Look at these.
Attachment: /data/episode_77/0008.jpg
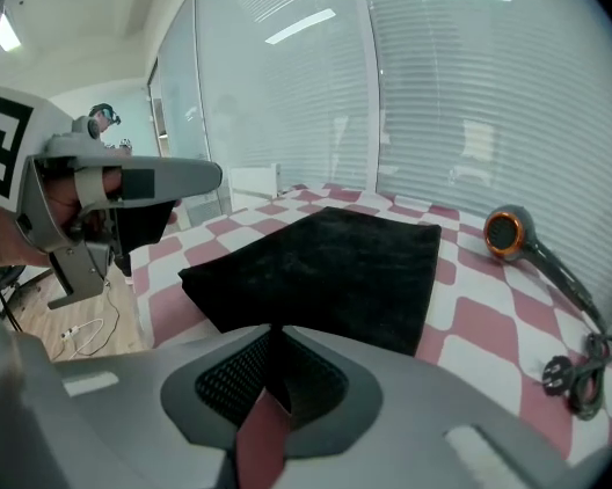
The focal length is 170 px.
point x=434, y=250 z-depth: 23.3 cm.
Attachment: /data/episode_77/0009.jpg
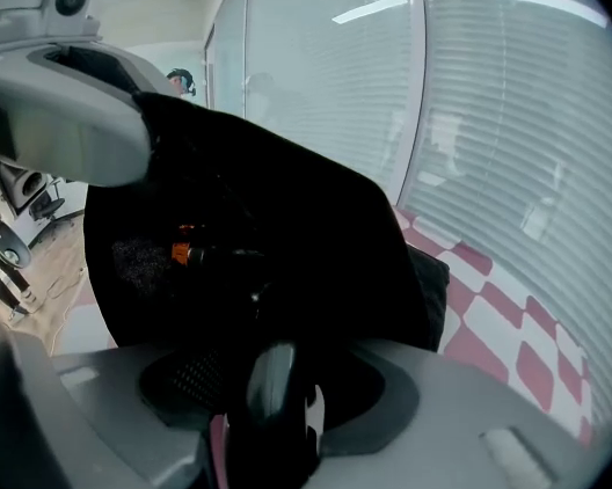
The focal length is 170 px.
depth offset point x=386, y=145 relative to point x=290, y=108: -23.0 cm.
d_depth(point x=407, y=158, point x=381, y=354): 28.7 cm.
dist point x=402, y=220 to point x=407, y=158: 14.3 cm.
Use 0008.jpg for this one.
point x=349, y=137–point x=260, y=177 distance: 36.1 cm.
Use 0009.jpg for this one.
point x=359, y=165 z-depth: 47.2 cm.
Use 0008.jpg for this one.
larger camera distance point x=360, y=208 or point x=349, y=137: Point x=349, y=137.
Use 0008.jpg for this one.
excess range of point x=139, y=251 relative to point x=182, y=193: 14.5 cm.
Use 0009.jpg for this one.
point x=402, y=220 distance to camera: 34.6 cm.
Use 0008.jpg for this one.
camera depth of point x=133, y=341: 73.7 cm.
